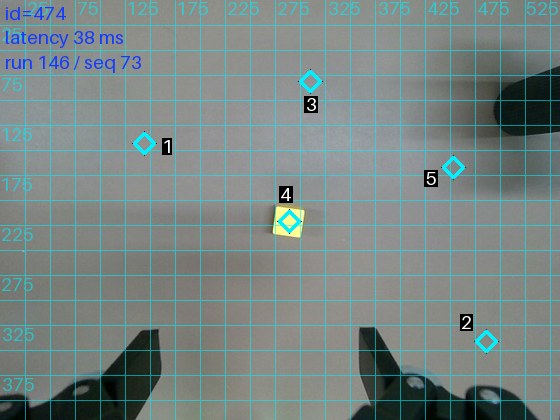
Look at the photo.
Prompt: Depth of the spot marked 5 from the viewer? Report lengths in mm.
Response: The depth is 619 mm.

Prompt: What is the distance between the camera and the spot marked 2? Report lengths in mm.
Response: 665 mm or so.

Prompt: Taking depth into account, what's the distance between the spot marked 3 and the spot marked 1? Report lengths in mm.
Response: Close to 319 mm.

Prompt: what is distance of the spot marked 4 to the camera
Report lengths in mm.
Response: Roughly 590 mm.

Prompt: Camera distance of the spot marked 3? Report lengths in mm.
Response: Approximately 600 mm.

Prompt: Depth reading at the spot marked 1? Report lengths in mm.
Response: Looks like 616 mm.

